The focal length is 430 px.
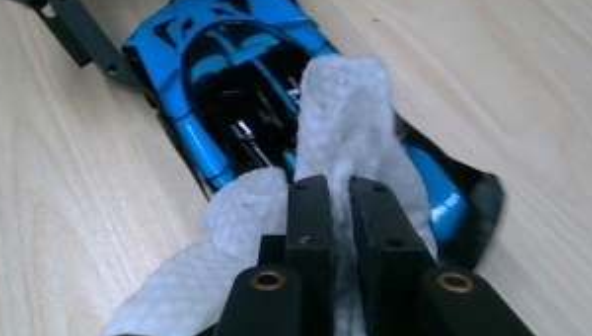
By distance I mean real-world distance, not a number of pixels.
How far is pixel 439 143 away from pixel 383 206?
0.088 metres

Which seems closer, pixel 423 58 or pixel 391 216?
pixel 391 216

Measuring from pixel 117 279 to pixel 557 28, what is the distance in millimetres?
201

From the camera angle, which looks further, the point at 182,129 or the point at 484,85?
the point at 484,85

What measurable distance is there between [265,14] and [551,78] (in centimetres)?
11.6

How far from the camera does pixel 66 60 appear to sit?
0.180m

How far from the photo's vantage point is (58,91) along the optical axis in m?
0.173

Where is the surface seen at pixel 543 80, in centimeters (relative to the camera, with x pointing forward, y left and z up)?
(17.2, -9.9, 3.5)

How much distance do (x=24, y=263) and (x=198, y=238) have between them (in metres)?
0.057

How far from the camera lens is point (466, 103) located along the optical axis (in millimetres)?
167

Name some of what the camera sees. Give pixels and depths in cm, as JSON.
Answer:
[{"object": "folded wipe", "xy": [340, 121], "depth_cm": 9.1}]

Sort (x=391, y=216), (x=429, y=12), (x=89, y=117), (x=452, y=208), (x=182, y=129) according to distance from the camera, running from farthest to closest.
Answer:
(x=429, y=12), (x=89, y=117), (x=182, y=129), (x=452, y=208), (x=391, y=216)

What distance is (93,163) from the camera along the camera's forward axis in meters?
0.157

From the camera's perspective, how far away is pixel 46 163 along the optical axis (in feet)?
0.516

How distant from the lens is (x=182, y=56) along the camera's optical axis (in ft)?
0.496

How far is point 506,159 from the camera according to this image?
15.5cm

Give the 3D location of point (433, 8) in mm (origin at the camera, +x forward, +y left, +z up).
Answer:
(191, -61, 70)

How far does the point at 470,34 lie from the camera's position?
18.4cm
